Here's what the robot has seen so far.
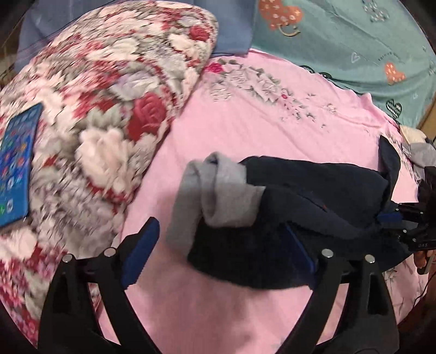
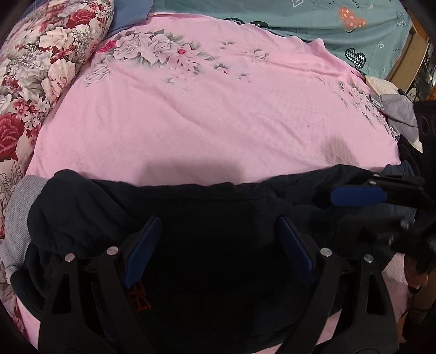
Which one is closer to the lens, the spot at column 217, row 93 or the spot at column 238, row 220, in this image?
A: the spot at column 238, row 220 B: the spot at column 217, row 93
A: the spot at column 238, row 220
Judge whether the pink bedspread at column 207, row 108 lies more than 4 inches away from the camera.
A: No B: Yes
B: Yes
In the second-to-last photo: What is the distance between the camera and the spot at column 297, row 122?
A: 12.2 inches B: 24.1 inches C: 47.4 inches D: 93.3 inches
A: 12.2 inches
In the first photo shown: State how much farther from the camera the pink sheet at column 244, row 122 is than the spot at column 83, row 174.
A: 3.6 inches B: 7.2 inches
B: 7.2 inches
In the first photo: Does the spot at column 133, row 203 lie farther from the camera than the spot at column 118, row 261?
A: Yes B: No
A: Yes
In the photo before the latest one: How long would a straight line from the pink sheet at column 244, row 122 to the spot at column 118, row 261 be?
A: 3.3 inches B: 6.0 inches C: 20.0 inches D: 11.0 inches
D: 11.0 inches
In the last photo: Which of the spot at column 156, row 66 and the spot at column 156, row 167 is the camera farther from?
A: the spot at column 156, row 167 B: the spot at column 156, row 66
B: the spot at column 156, row 66
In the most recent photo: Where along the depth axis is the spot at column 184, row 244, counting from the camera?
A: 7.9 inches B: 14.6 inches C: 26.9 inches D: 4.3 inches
D: 4.3 inches
